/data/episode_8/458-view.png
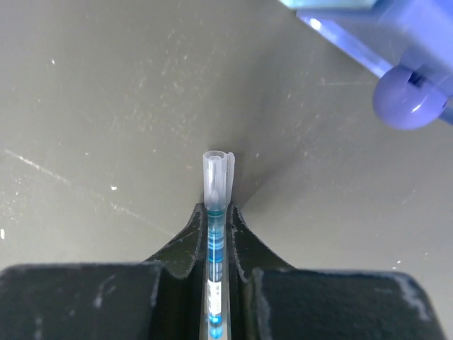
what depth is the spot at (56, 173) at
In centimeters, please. 14.9
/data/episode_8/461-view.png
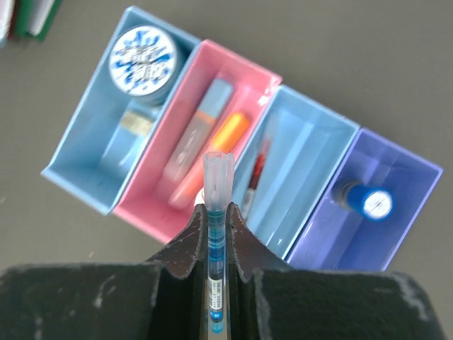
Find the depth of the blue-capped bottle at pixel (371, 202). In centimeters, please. 22.5
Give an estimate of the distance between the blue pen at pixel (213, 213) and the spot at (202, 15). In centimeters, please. 26.0
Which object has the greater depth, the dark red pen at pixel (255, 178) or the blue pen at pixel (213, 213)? dark red pen
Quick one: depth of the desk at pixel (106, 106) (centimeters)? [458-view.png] 12.9
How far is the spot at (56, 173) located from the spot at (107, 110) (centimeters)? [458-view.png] 5.1
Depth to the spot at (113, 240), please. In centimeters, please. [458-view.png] 17.0
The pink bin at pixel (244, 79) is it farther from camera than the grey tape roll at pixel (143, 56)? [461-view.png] Yep.
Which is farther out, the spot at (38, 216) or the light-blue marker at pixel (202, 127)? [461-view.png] spot at (38, 216)
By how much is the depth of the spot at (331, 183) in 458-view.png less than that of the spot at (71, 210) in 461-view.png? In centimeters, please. 18.5
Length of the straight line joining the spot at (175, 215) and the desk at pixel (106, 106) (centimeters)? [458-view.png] 6.7
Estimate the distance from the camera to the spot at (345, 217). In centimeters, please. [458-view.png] 14.9
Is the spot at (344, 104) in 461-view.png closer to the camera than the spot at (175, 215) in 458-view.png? Nope.
